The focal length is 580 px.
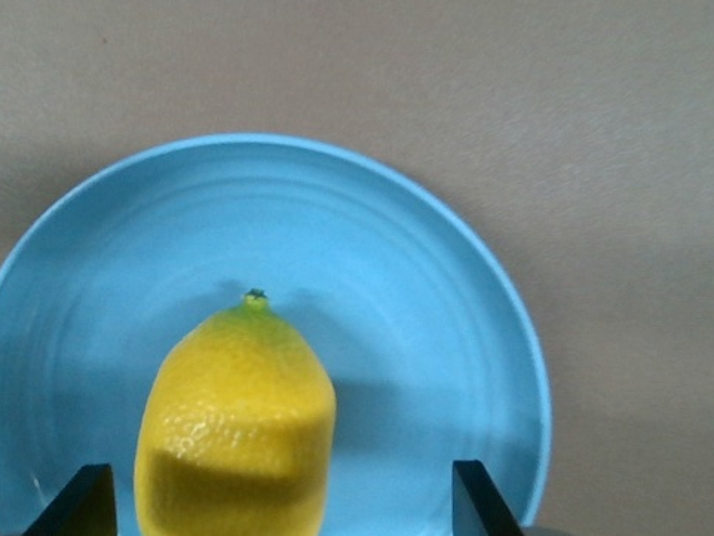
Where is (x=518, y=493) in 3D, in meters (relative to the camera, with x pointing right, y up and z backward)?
(0.054, -0.076, -0.196)

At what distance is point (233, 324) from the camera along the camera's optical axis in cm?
17.2

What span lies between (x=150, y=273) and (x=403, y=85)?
0.110m

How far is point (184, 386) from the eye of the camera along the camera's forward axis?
15.9 centimetres

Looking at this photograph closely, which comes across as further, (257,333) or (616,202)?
(616,202)

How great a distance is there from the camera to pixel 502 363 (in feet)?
0.640

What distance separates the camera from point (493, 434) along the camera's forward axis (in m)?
0.201

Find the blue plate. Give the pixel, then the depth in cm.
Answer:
(438, 303), 19.7 cm

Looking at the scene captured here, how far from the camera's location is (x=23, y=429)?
0.198 metres

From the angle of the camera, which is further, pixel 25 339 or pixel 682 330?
pixel 682 330

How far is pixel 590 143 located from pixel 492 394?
0.304 ft

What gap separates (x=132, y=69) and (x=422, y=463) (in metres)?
0.174

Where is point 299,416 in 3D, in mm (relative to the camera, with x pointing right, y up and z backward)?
(-16, -42, -161)

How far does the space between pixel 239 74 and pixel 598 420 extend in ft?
0.593

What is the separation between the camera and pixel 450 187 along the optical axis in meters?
0.204

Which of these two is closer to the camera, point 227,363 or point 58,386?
point 227,363

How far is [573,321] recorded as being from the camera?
0.212 metres

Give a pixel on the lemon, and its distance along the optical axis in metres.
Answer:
(236, 444), 0.153 metres

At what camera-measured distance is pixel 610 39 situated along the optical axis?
19.7 centimetres
